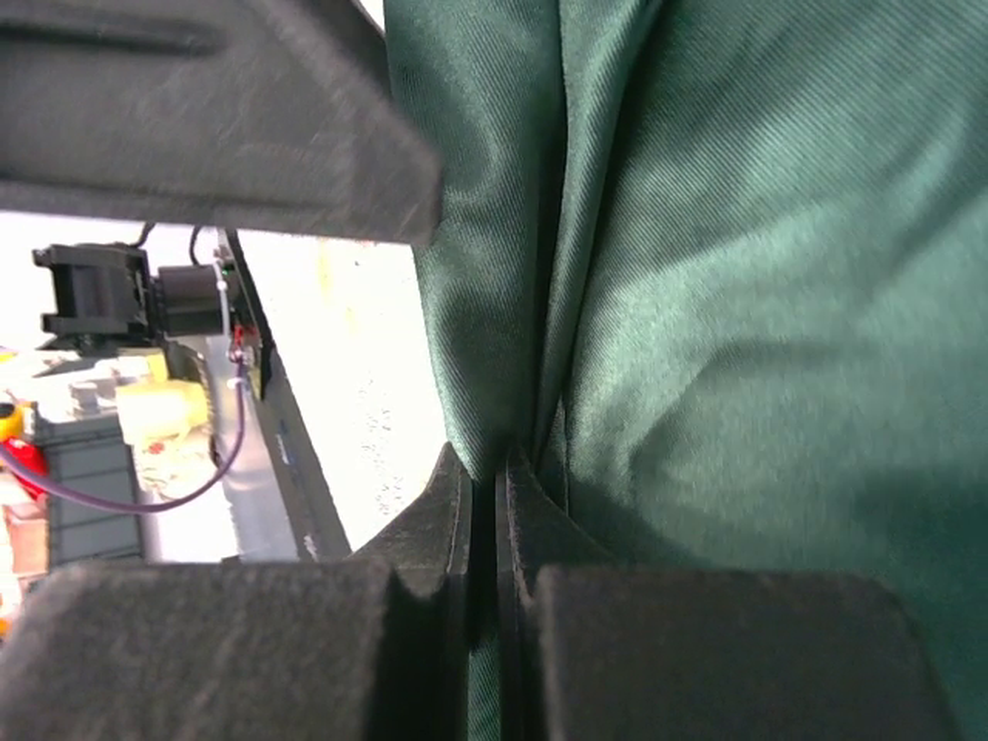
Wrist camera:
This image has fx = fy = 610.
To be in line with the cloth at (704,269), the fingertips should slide 3.8 cm to the right.
